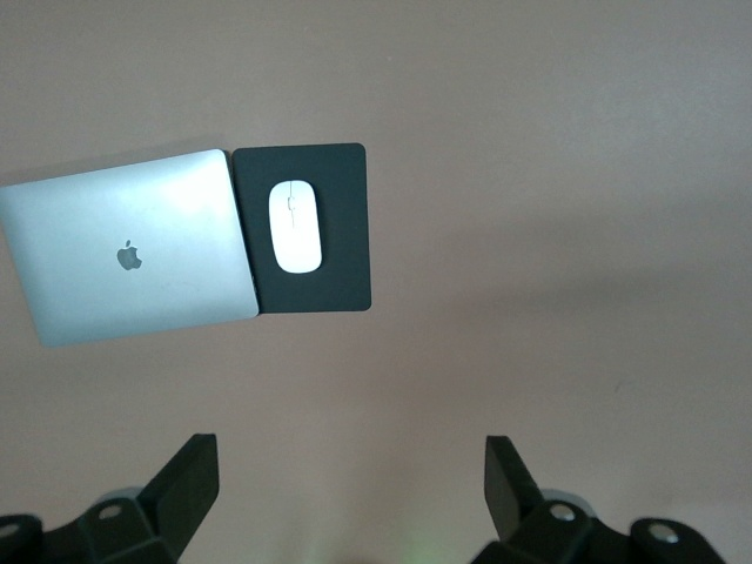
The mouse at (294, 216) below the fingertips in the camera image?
no
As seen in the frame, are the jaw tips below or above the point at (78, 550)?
above
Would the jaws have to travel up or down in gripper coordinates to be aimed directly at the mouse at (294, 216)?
up
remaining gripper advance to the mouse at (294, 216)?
roughly 40.8 centimeters
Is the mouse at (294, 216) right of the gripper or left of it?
left
